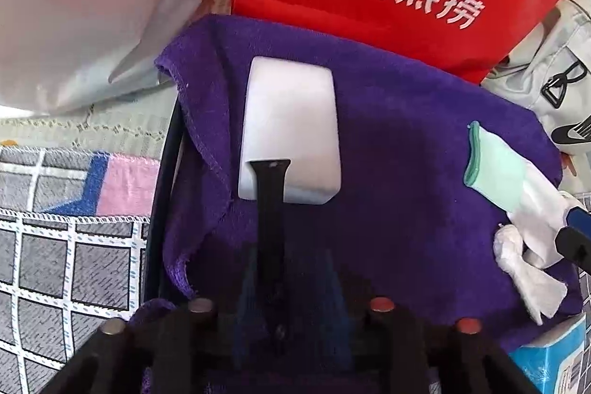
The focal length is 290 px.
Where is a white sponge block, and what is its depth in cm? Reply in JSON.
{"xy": [290, 109], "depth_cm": 15.3}
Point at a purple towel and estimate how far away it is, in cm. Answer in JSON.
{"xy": [404, 230], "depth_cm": 17.5}
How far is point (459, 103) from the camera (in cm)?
21.4
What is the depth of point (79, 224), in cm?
13.3
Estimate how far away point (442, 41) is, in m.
0.18
